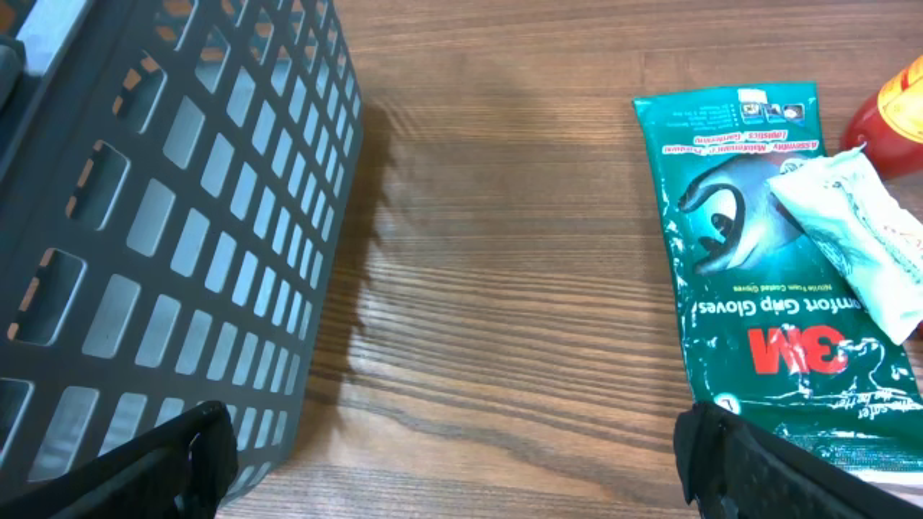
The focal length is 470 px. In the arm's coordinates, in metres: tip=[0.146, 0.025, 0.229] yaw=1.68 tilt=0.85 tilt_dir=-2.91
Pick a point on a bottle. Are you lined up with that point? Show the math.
Bottle: pixel (886, 127)
Where the gripper would land, going straight down: (509, 442)
Offset right in the image ≈ 0.262 m
Offset up in the image ≈ 0.200 m
Image right, in the arm's axes = (cos(yaw), sin(yaw)) = (cos(1.68), sin(1.68)) = (-0.109, 0.994)
Image up, in the arm's axes = (-sin(yaw), cos(yaw)) = (-0.994, -0.109)
Move = offset right * image right + offset up * image up = 0.262 * (-0.109, 0.994) + 0.200 * (-0.994, -0.109) = (-0.227, 0.239) m
New position = tip + move = (0.146, 0.025) + (-0.227, 0.239) = (-0.081, 0.264) m
Distance to move = sqrt((-0.227)^2 + 0.239^2) = 0.330 m
Lined up (within 0.02 m)? 0.330 >= 0.02, so no
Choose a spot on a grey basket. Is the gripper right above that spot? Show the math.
Grey basket: pixel (180, 130)
Where the gripper would land, going straight down: (509, 442)
Offset right in the image ≈ -0.113 m
Offset up in the image ≈ 0.107 m
Image right, in the arm's axes = (cos(yaw), sin(yaw)) = (cos(1.68), sin(1.68)) = (-0.109, 0.994)
Image up, in the arm's axes = (-sin(yaw), cos(yaw)) = (-0.994, -0.109)
Move = offset right * image right + offset up * image up = -0.113 * (-0.109, 0.994) + 0.107 * (-0.994, -0.109) = (-0.094, -0.124) m
New position = tip + move = (0.146, 0.025) + (-0.094, -0.124) = (0.052, -0.099) m
Distance to move = sqrt((-0.094)^2 + (-0.124)^2) = 0.156 m
Lined up (within 0.02 m)? 0.156 >= 0.02, so no
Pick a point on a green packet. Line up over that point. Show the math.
Green packet: pixel (789, 355)
Where the gripper would land, going straight down: (509, 442)
Offset right in the image ≈ 0.184 m
Offset up in the image ≈ 0.053 m
Image right, in the arm's axes = (cos(yaw), sin(yaw)) = (cos(1.68), sin(1.68)) = (-0.109, 0.994)
Image up, in the arm's axes = (-sin(yaw), cos(yaw)) = (-0.994, -0.109)
Move = offset right * image right + offset up * image up = 0.184 * (-0.109, 0.994) + 0.053 * (-0.994, -0.109) = (-0.073, 0.177) m
New position = tip + move = (0.146, 0.025) + (-0.073, 0.177) = (0.073, 0.202) m
Distance to move = sqrt((-0.073)^2 + 0.177^2) = 0.191 m
Lined up before moving (within 0.02 m)? 0.191 >= 0.02, so no
